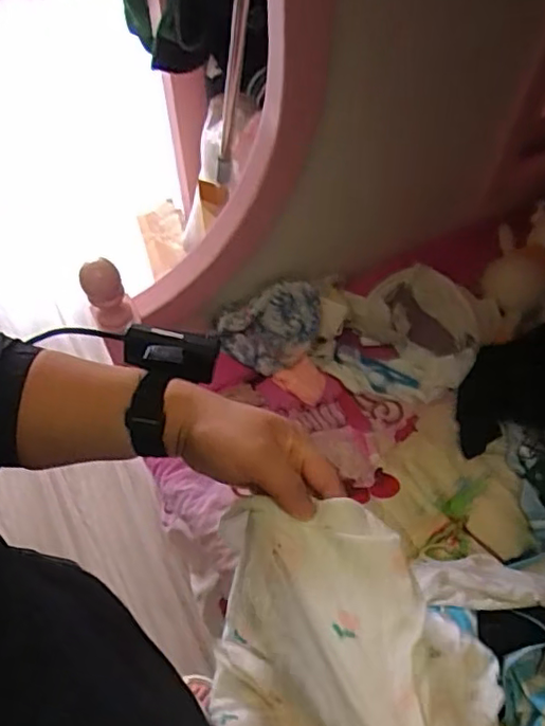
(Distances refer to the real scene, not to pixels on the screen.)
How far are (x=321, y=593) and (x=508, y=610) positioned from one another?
51.9 cm

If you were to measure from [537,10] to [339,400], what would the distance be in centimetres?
58.4

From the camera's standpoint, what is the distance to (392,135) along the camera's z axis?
1.05 metres

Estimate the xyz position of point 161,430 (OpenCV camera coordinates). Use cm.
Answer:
(-7.8, 5.3, 45.1)

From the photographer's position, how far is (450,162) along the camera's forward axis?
1066 mm

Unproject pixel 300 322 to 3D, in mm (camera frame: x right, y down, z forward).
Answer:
(49, -55, 1112)

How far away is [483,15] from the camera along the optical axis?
2.543 ft

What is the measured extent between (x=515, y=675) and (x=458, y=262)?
756 mm

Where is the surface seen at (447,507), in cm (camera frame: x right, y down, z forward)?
(28.3, 24.2, 99.7)

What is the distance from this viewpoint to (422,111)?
97.8cm

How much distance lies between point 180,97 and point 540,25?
66.5 cm

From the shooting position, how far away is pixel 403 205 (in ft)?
3.85

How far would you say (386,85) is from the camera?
954 mm

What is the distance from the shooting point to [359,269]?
1291 mm

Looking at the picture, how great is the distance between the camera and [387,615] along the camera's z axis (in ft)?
1.21

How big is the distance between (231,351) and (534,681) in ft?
2.22

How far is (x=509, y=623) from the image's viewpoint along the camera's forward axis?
77.0cm

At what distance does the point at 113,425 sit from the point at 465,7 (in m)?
0.62
